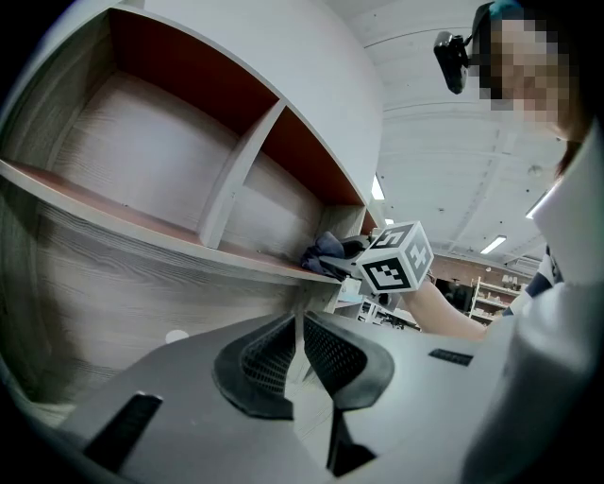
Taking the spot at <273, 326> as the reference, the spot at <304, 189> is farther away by 29.7 cm.
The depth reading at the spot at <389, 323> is 293.7 cm.
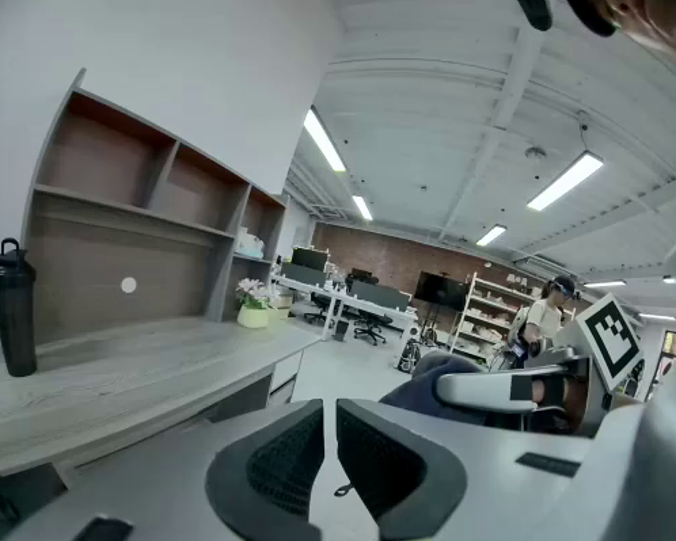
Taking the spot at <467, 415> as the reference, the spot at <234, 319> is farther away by 66.6 cm.
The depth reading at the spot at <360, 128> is 233.5 cm.
